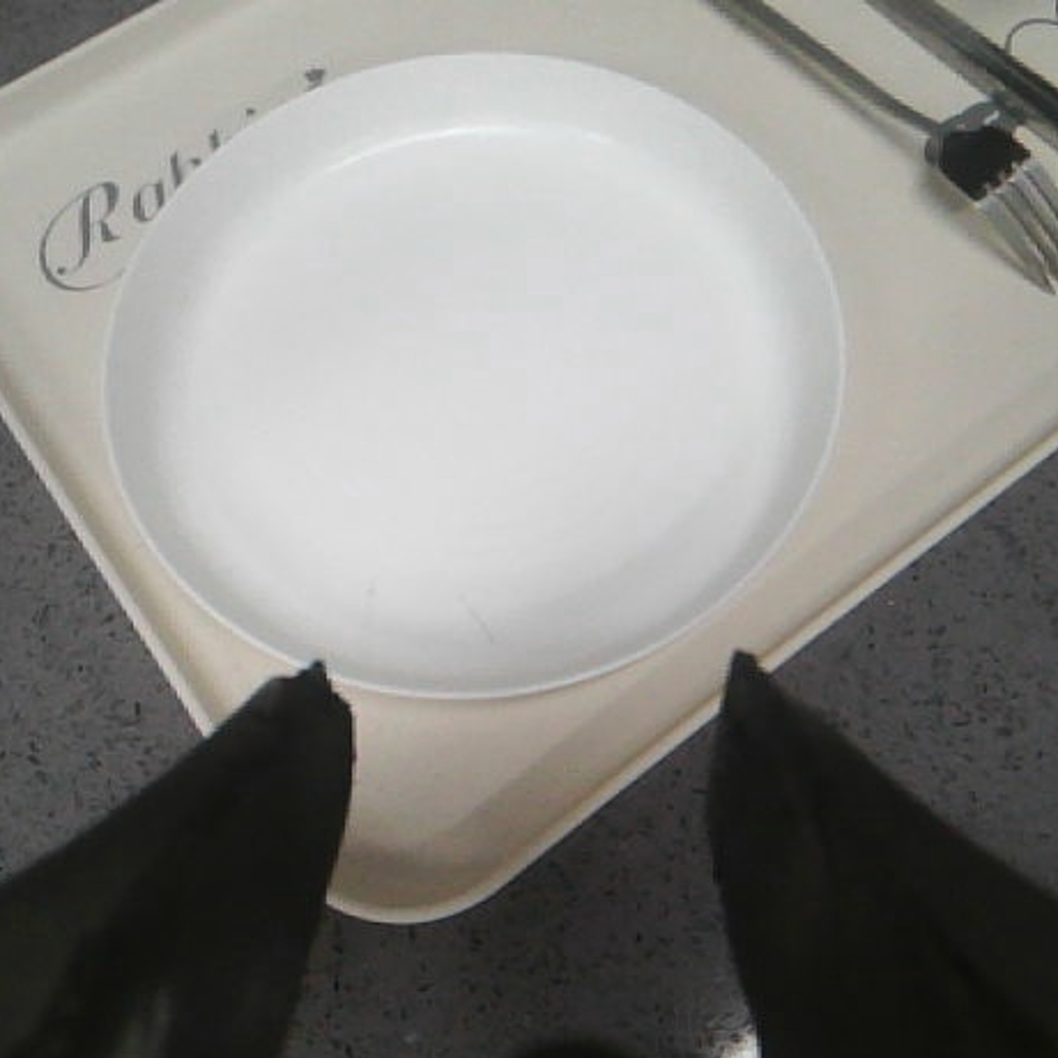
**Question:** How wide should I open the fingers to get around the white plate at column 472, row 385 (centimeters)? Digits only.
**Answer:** 18.3

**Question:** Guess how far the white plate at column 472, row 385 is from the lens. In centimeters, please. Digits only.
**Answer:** 29.8

